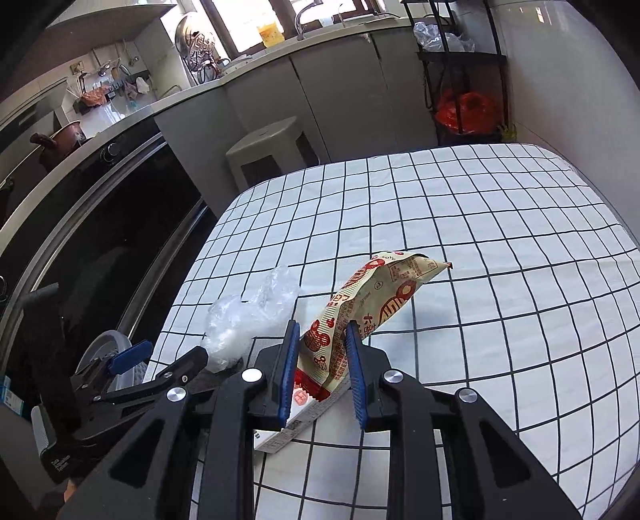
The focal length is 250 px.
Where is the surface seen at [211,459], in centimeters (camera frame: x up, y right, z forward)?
(-4.4, -2.6, 4.1)

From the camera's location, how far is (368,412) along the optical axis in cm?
6.3

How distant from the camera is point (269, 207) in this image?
0.410 meters

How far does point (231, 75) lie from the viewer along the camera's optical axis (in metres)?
0.785

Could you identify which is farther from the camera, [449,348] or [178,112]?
[178,112]

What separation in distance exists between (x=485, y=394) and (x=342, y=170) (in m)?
0.384

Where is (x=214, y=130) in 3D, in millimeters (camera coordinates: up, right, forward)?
(587, -440, 819)

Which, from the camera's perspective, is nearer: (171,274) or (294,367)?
(294,367)

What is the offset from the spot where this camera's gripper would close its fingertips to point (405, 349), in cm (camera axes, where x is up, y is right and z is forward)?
(-2.4, 6.5, 5.1)

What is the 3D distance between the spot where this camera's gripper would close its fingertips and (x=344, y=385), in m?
0.064

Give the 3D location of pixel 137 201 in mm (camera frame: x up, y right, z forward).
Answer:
(200, -514, 524)

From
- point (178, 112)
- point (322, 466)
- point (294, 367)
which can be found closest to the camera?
point (294, 367)

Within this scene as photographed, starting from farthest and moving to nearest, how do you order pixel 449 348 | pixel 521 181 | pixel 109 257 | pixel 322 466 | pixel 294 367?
pixel 109 257 > pixel 521 181 > pixel 449 348 > pixel 322 466 > pixel 294 367

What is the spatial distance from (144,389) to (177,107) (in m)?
0.928

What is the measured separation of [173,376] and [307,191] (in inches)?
13.38

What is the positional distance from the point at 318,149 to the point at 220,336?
1090 mm

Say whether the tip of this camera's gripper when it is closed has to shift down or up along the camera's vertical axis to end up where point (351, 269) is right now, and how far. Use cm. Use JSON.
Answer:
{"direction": "up", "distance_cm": 4.1}

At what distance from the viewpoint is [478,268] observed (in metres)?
0.200

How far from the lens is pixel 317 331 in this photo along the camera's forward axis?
0.119m

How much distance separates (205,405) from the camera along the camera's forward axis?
2.58 inches

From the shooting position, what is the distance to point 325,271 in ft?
0.870

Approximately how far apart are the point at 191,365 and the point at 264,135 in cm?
89.8

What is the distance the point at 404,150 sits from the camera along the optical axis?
0.992 m

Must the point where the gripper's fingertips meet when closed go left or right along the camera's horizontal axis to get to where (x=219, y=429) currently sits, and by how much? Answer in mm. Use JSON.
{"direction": "left", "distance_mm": 28}

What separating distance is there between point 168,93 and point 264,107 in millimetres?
723

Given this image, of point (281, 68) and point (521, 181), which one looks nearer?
point (521, 181)

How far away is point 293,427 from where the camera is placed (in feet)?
0.504
